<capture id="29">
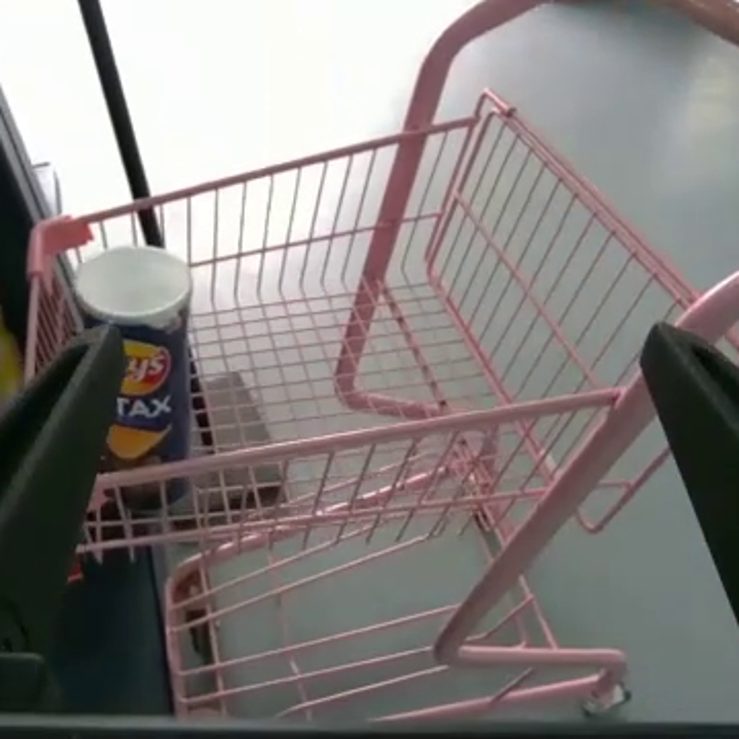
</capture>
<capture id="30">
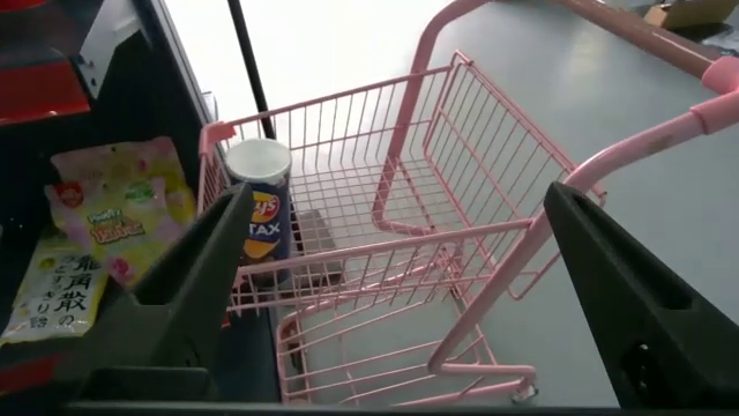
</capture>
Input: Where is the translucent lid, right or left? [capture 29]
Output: Left
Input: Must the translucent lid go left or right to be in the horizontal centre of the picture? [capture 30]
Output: Right
